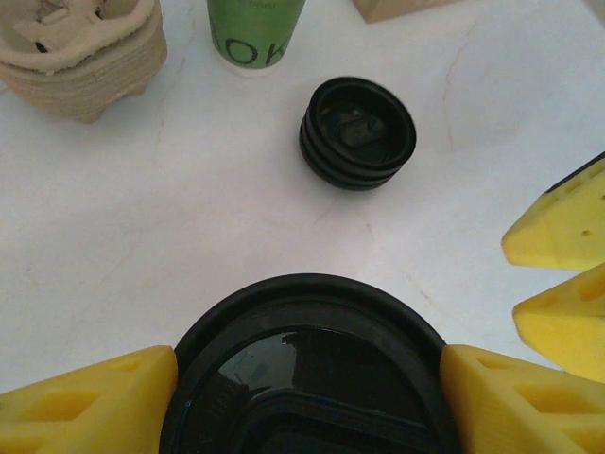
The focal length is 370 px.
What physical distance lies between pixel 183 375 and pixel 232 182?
226 millimetres

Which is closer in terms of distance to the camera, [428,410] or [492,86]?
[428,410]

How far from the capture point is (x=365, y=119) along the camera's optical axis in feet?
1.011

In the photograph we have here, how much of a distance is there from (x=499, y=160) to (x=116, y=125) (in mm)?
352

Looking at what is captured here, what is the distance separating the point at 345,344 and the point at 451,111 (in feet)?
1.145

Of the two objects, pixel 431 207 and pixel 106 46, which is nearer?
pixel 106 46

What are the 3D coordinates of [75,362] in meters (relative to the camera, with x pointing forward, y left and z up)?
(0.239, 0.148, -0.089)

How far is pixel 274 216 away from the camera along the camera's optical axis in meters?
0.299

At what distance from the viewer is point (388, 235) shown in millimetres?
317

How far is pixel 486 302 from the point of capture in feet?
1.047

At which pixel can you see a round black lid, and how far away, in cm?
[302, 313], 9.1 cm

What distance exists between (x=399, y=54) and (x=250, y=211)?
23.3cm

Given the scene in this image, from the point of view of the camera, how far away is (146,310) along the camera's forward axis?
25.8 centimetres

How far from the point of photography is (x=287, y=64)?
344 mm

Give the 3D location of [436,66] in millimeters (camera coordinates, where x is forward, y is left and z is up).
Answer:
(387, -139, 167)

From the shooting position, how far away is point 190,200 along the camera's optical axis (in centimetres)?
28.7

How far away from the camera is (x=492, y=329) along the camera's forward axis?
12.31 inches

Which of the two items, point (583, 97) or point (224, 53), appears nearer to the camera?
point (224, 53)
